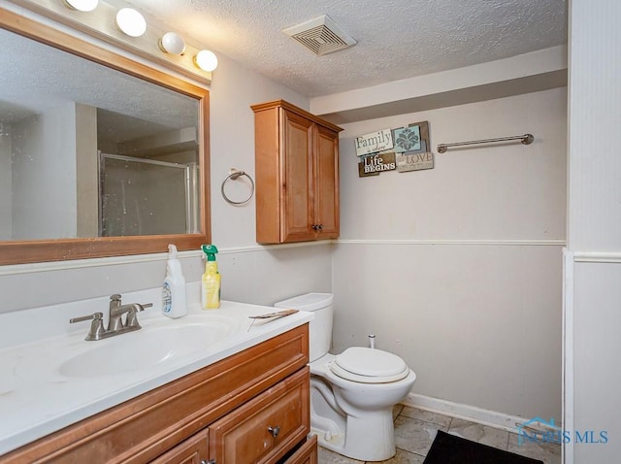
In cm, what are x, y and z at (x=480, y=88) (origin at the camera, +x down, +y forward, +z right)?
(-79, 202, 94)

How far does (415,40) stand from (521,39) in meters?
0.50

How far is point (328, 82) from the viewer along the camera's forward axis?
2219 mm

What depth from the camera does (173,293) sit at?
1390 mm

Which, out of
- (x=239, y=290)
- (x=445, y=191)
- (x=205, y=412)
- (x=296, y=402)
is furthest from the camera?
(x=445, y=191)

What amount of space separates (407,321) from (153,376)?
1.91 meters

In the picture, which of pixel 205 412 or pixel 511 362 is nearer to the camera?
pixel 205 412

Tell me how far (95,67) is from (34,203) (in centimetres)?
53

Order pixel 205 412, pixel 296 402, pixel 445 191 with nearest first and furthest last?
pixel 205 412
pixel 296 402
pixel 445 191

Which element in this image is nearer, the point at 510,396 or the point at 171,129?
the point at 171,129

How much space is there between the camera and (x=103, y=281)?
129cm

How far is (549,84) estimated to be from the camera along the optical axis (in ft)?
6.42

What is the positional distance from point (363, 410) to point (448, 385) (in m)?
0.76

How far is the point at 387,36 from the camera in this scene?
66.0 inches

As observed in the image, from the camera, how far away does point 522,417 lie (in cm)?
211

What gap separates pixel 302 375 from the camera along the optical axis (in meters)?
1.38

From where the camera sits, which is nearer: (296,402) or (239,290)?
(296,402)

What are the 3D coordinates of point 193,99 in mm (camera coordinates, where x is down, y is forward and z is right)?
(-601, 1652, -530)

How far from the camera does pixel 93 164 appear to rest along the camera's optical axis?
127 cm

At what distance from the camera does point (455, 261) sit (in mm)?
2277

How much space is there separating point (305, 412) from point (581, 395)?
0.93 meters

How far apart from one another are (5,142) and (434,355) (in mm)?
2380

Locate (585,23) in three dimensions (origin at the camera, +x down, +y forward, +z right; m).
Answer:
(-0.66, 1.16, 0.87)
